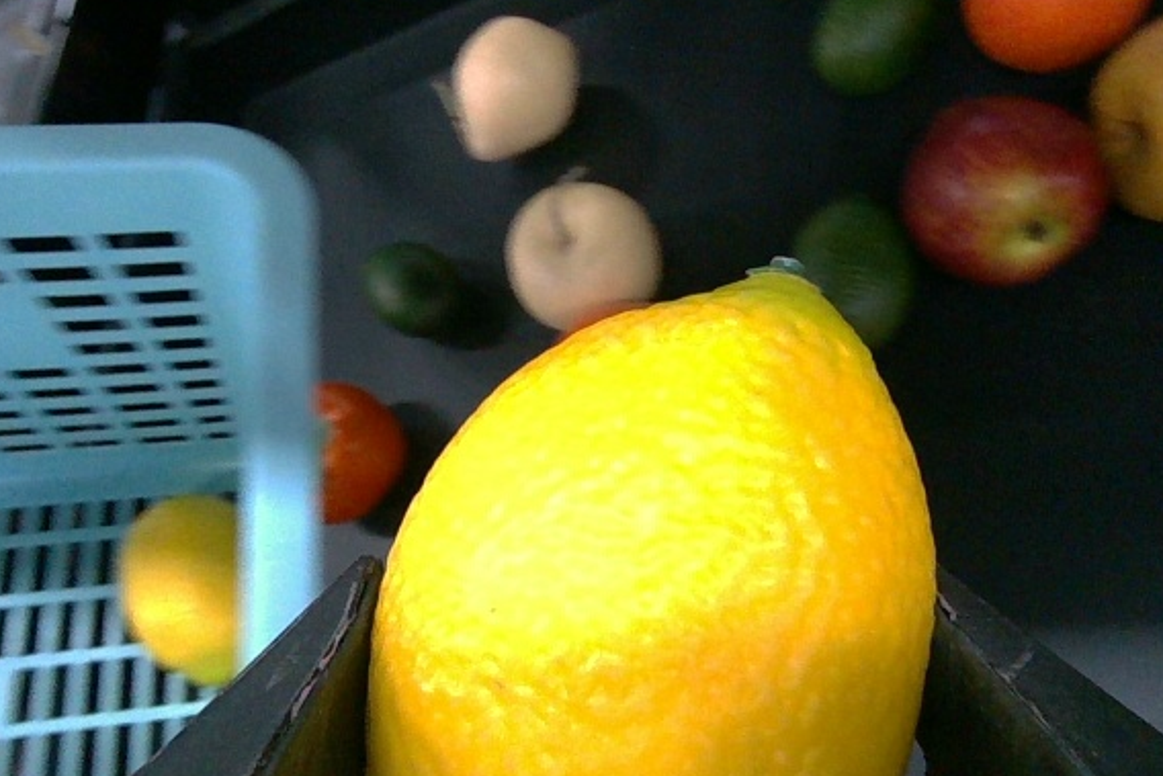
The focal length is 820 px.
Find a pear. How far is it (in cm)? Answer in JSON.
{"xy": [1153, 99], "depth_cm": 33.7}
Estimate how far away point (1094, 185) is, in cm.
35.2
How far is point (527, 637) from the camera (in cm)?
6.9
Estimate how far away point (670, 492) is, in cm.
7.1
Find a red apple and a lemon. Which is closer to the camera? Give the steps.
Red apple: pixel (1004, 185), depth ≈ 35.1 cm
Lemon: pixel (654, 621), depth ≈ 6.8 cm
Compare the depths: 6.8 < 35.1
Closer to the camera: lemon
